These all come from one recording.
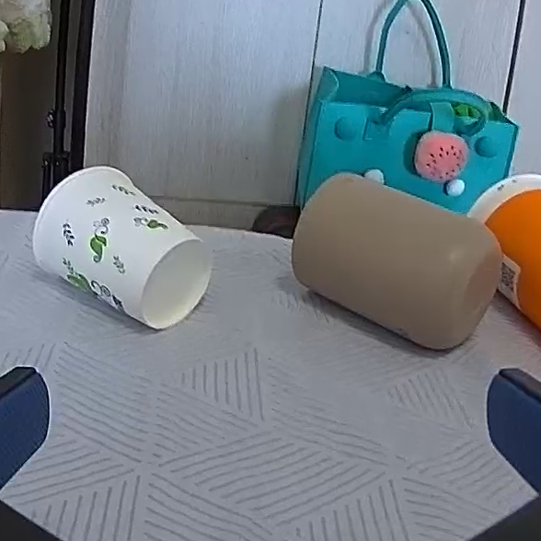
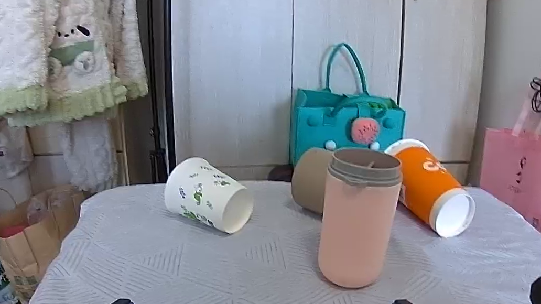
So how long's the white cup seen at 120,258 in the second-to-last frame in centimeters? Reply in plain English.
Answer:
Based on the photo, the length of the white cup seen at 120,258 in the second-to-last frame is estimated at 10.0 cm.
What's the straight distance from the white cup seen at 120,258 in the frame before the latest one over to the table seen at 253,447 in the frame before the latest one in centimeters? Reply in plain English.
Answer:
The distance separating the white cup seen at 120,258 in the frame before the latest one and the table seen at 253,447 in the frame before the latest one is roughly 11.9 cm.
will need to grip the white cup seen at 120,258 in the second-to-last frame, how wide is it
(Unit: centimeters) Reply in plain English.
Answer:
In reality, the white cup seen at 120,258 in the second-to-last frame is 6.0 cm wide.
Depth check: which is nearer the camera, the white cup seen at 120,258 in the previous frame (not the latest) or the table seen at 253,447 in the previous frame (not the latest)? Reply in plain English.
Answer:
Of the white cup seen at 120,258 in the previous frame (not the latest) and the table seen at 253,447 in the previous frame (not the latest), nearest the camera position is the table.
